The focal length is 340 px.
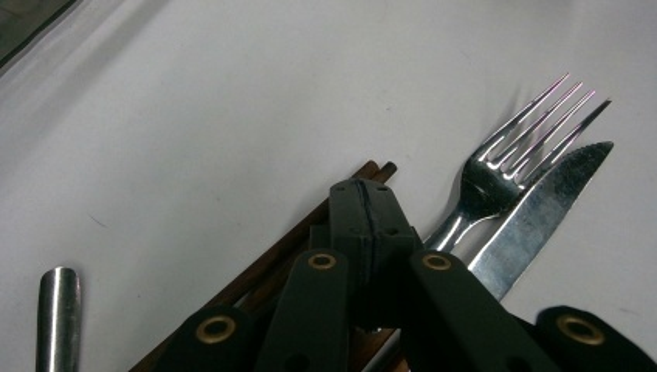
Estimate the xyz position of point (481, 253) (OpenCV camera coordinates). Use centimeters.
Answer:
(5.0, 2.2, 11.1)

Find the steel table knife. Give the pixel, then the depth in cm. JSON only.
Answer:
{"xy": [533, 211], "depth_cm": 11.8}

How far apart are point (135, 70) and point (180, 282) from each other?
0.084 meters

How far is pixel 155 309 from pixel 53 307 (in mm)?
28

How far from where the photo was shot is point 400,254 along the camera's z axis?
74mm

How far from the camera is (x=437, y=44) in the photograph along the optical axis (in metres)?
0.151

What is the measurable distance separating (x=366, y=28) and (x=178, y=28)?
0.263ft

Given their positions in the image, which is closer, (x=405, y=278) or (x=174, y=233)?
(x=405, y=278)

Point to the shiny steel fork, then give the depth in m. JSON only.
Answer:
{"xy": [502, 165], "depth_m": 0.126}

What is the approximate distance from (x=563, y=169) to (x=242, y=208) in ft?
0.389

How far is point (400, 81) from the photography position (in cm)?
14.1

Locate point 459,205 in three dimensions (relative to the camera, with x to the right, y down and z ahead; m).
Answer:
(0.046, 0.007, 0.118)

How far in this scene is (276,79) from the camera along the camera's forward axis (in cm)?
13.4

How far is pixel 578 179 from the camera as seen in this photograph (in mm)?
125

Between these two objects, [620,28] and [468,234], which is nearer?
[468,234]

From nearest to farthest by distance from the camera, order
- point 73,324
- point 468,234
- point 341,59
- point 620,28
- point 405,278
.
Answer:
point 405,278, point 73,324, point 468,234, point 341,59, point 620,28

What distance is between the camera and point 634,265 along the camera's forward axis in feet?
0.392

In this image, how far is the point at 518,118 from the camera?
136mm

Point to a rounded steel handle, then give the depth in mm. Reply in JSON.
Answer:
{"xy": [56, 315], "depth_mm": 95}

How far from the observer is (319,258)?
0.228 feet
